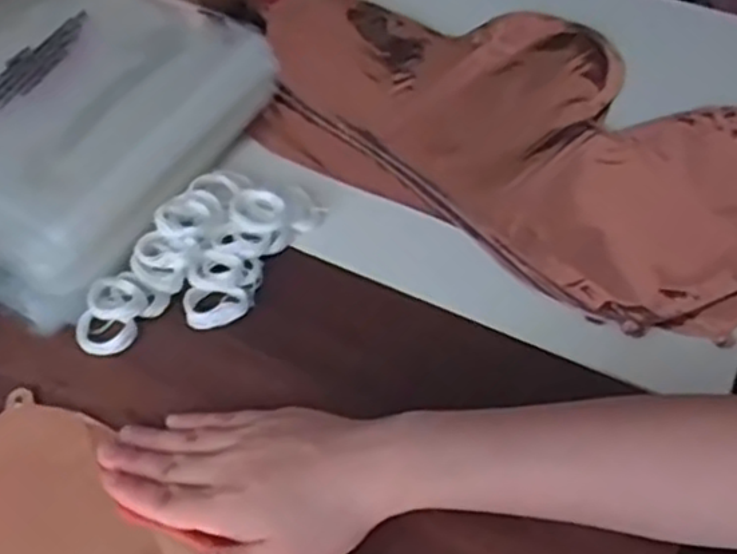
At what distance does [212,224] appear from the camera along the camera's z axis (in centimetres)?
51.4

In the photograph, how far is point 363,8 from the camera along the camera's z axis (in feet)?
2.112

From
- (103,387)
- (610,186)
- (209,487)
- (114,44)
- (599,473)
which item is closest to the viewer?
(599,473)

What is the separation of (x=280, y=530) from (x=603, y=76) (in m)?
0.392

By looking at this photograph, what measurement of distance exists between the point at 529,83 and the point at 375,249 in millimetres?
185

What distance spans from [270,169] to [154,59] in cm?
11.7

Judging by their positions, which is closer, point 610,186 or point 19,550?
point 19,550

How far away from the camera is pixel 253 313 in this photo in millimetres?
494

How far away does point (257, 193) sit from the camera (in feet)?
1.712

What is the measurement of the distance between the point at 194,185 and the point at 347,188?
0.315ft

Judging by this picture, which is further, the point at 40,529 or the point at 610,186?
the point at 610,186

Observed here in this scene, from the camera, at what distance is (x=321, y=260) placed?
20.21 inches

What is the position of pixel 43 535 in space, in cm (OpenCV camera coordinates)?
(-16.2, 13.0, 42.4)

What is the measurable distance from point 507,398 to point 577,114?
22.8 cm

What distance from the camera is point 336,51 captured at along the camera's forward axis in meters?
0.604

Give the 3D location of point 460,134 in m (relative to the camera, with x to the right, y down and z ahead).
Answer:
(0.065, -0.098, 0.571)

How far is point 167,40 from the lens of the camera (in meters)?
0.584

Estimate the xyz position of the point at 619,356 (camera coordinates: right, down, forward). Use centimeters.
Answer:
(14.1, 4.4, 45.5)

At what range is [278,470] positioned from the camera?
0.392m

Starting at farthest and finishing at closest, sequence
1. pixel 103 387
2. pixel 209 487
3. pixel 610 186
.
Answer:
pixel 610 186 > pixel 103 387 > pixel 209 487

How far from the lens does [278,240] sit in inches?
20.27

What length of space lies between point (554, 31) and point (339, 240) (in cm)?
24.3

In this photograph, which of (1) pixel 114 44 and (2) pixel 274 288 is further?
(1) pixel 114 44
